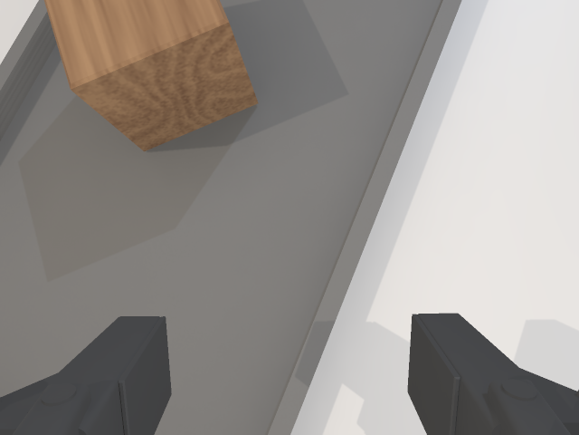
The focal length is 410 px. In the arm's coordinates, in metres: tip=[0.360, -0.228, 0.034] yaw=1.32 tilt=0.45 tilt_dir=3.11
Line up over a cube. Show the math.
Cube: pixel (152, 63)
Spot straight below the gripper: (306, 337)
Error right in the picture ≈ -0.045 m
Error up in the picture ≈ 0.087 m
Picture right, in the arm's axes = (cos(yaw), sin(yaw)) = (cos(1.32), sin(1.32)) = (0.248, 0.969)
Picture up, in the arm's axes = (-sin(yaw), cos(yaw)) = (-0.969, 0.248)
Move = error right × picture right + error up × picture up = -0.045 × (0.248, 0.969) + 0.087 × (-0.969, 0.248) = (-0.095, -0.022) m
Goal = tip + move = (0.360, -0.228) + (-0.095, -0.022) = (0.265, -0.250) m
Distance to move = √((-0.095)² + (-0.022)²) = 0.098 m
Lined up before the move (within 0.02 m)? 0.098 ≥ 0.02, so no
